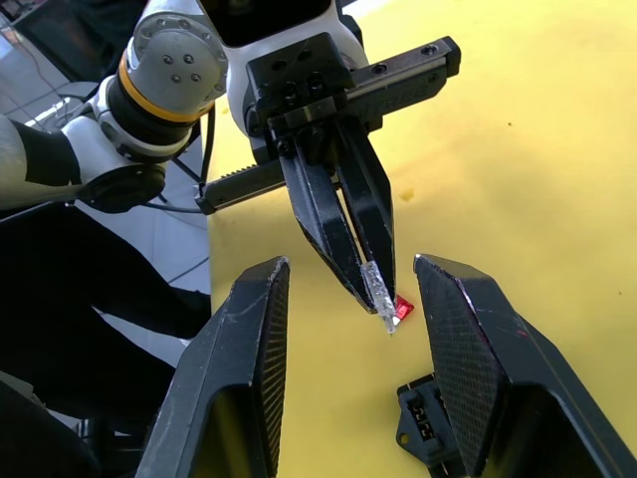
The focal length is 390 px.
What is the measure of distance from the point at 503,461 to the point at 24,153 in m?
0.30

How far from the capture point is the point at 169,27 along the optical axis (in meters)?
0.20

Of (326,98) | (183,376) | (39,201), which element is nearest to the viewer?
(183,376)

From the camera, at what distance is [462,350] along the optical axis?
7.3 cm

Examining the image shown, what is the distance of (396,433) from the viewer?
0.20 metres

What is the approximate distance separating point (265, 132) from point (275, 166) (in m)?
0.02

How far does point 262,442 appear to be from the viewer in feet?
0.21

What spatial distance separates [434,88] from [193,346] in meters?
0.13

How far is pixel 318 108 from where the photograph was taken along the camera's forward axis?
0.13 meters

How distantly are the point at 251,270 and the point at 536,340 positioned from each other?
0.06m

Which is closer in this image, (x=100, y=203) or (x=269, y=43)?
(x=269, y=43)

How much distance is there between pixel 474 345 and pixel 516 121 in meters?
0.28

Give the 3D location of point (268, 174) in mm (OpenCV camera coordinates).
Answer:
(-20, -25, 161)

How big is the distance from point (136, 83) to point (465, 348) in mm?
233

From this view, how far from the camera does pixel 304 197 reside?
129 mm

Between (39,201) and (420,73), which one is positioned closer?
(420,73)

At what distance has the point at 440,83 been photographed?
152mm

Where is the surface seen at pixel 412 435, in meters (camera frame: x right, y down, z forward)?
(0.047, 0.098, 0.189)

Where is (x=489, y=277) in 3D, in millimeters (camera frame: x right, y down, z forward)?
(34, 8, 77)

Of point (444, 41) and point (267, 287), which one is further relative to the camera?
point (444, 41)

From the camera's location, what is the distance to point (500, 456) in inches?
2.52

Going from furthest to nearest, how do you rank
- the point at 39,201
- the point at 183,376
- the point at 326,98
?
the point at 39,201 > the point at 326,98 > the point at 183,376

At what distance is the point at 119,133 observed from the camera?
0.849 feet
